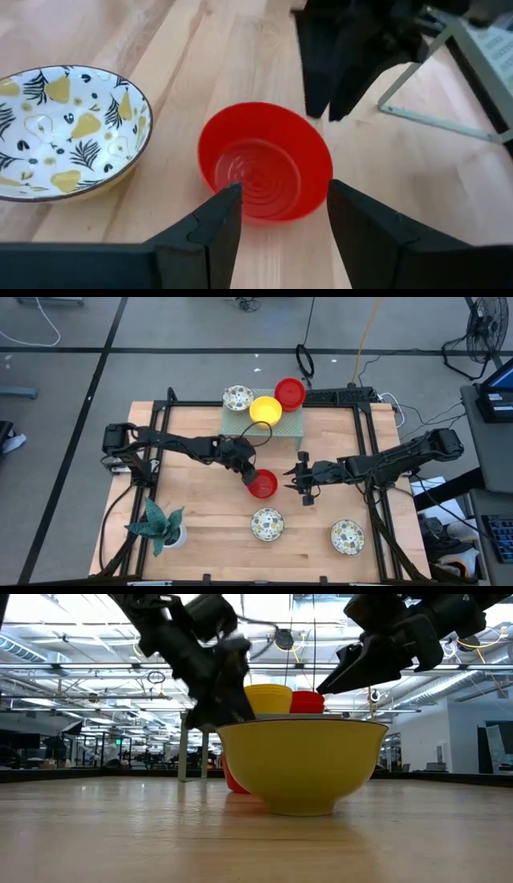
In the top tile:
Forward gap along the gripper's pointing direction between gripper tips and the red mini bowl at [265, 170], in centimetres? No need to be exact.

14 cm

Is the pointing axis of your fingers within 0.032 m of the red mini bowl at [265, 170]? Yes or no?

no

